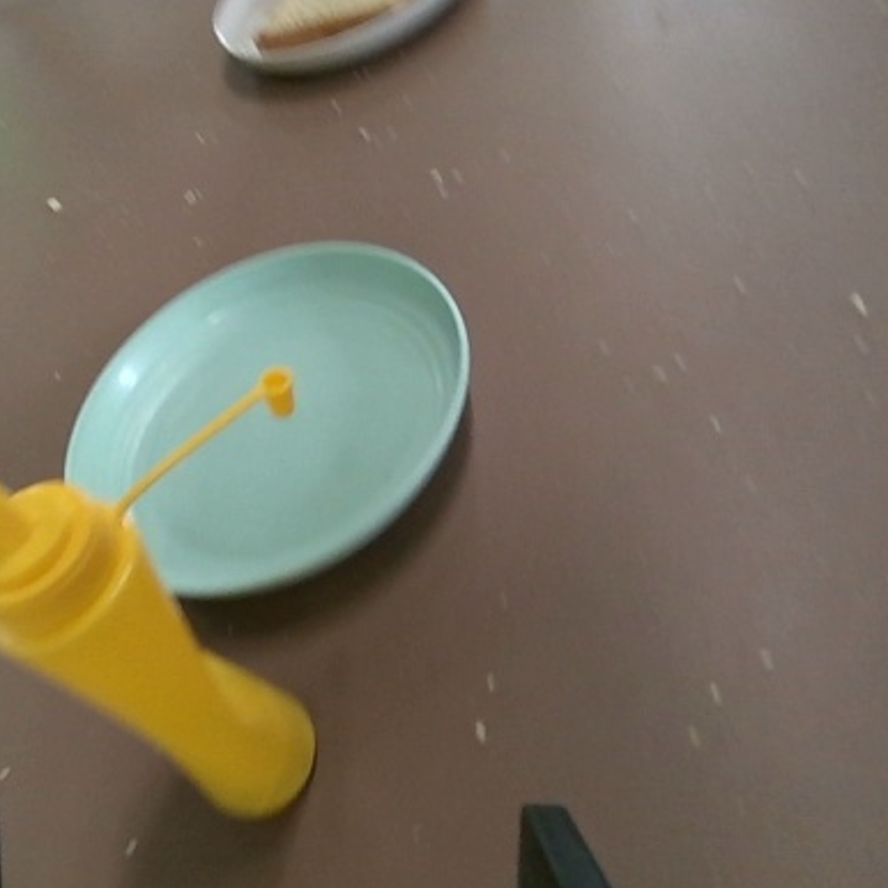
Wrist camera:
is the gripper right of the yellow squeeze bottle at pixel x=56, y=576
yes
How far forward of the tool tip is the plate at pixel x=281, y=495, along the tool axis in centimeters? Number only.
23.1
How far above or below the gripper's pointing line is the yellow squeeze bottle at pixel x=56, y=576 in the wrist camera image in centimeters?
up 3.8
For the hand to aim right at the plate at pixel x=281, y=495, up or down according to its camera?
up
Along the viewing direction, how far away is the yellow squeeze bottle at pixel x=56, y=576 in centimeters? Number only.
19.9
